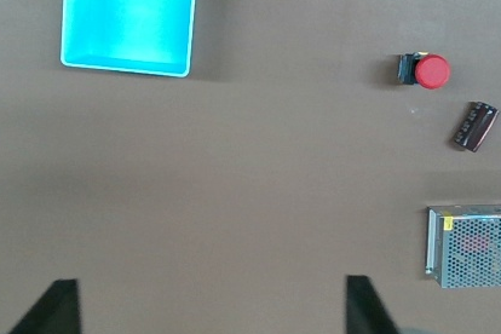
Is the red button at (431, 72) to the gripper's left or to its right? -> Right
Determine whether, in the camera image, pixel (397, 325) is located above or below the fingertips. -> Below
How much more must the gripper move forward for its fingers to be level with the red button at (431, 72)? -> 36.8 centimetres
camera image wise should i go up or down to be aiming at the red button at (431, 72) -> Up
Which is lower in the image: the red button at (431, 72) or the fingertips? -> The fingertips
